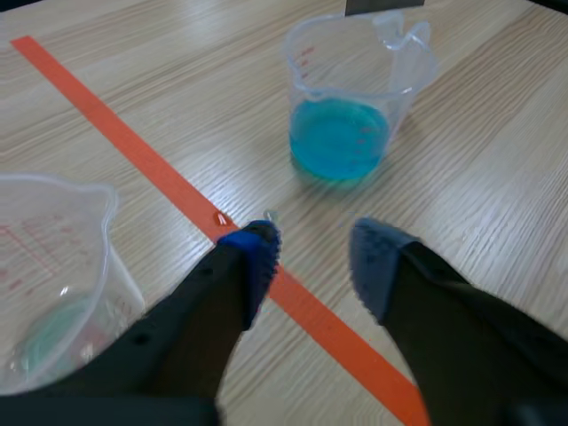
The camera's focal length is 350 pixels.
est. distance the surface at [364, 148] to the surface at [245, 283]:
154 mm
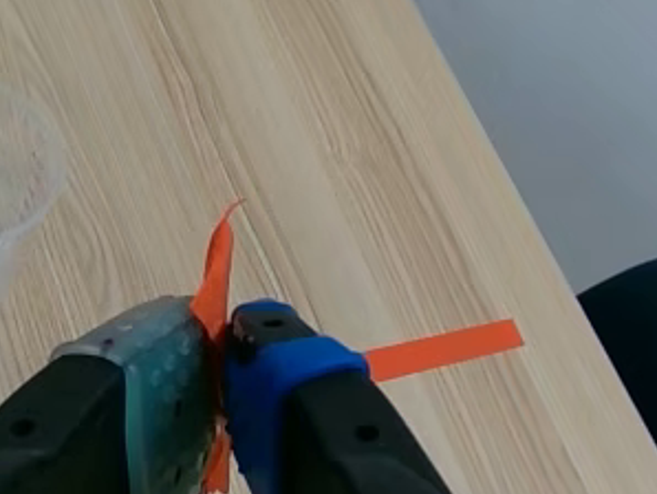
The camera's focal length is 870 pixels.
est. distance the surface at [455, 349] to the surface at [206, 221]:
169 mm
